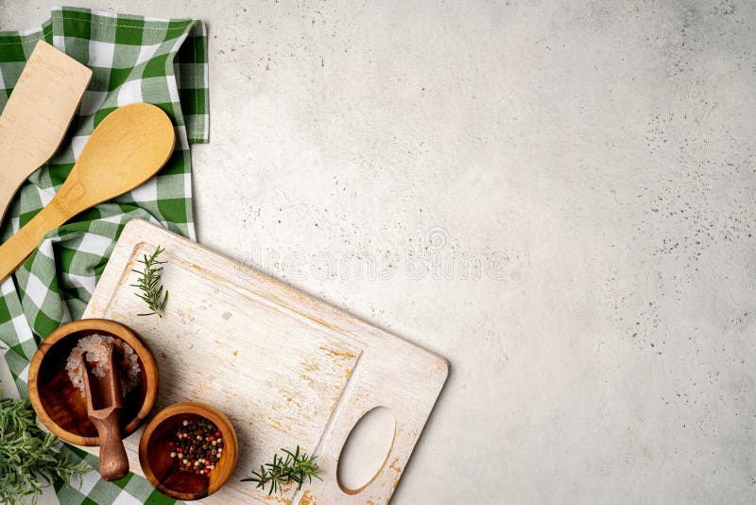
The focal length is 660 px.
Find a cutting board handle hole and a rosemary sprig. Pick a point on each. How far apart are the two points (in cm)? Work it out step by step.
Cutting board handle hole: pixel (366, 450), depth: about 66.3 cm
Rosemary sprig: pixel (286, 471), depth: about 62.2 cm
Gap in the image plane: about 7.4 cm
Depth gap = 66.3 - 62.2 = 4.1 cm
Total distance = sqrt(gap in the image plane^2 + depth gap^2) = sqrt(7.4^2 + 4.1^2) = 8.5 cm
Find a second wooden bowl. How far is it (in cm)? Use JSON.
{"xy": [70, 398], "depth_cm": 60.4}
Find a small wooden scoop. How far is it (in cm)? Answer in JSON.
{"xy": [107, 418], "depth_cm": 56.9}
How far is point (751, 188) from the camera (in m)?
0.698
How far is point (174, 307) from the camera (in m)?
0.648
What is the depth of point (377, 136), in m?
0.695
